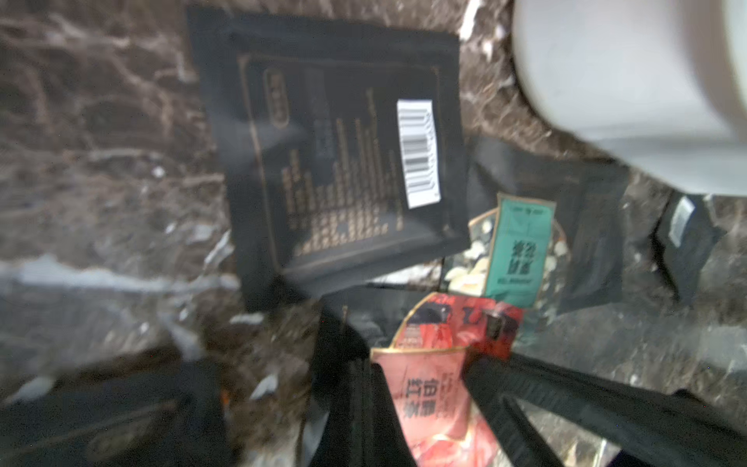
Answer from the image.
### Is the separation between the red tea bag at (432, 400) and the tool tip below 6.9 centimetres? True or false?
true

